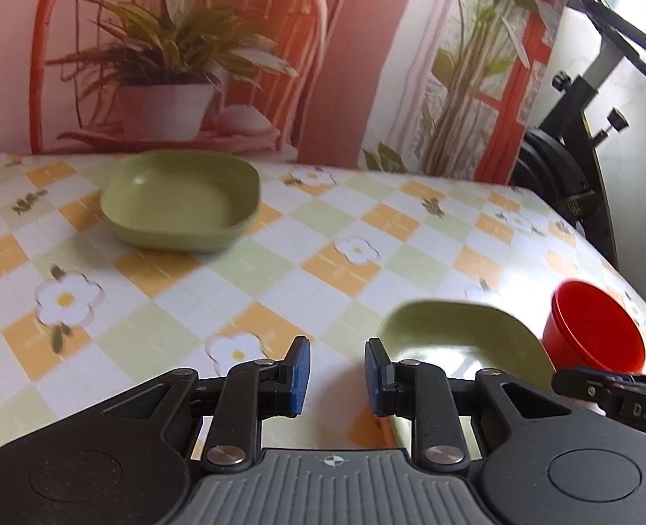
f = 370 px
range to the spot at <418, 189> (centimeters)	51.1
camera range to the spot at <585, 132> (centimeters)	67.7
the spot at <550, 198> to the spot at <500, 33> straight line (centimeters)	42.6
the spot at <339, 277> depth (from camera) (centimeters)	33.0
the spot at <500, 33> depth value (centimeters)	54.7
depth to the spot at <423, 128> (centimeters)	65.6
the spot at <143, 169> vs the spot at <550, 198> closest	spot at <143, 169>
